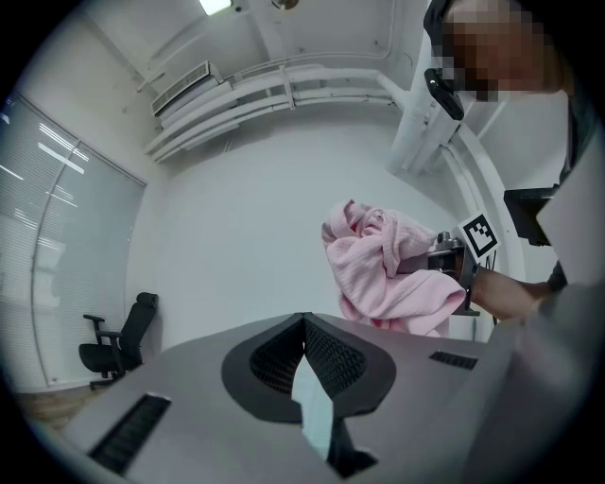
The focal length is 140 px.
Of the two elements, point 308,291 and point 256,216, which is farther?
point 256,216

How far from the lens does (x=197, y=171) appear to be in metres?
1.374

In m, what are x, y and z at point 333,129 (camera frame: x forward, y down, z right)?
(1.173, -1.112, 0.293)

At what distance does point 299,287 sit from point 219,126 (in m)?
1.718

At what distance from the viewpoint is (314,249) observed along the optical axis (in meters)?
0.926

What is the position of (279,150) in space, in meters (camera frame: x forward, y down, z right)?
(1.200, -0.871, -0.224)

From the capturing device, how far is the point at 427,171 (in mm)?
923

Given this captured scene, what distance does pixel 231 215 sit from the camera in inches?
43.58

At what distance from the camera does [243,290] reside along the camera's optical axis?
0.939 metres

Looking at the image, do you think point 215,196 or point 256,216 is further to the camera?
point 215,196

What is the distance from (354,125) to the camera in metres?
1.156

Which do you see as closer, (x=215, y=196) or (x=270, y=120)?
(x=215, y=196)

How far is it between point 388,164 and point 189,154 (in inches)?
97.11

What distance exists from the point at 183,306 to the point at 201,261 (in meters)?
0.466

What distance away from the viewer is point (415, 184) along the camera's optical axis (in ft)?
2.995

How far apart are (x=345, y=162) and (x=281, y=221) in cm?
71.6

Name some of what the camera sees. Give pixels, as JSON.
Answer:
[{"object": "pink laundry", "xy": [383, 269]}, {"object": "chair", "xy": [117, 341]}]

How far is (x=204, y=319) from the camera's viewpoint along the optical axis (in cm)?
93.5
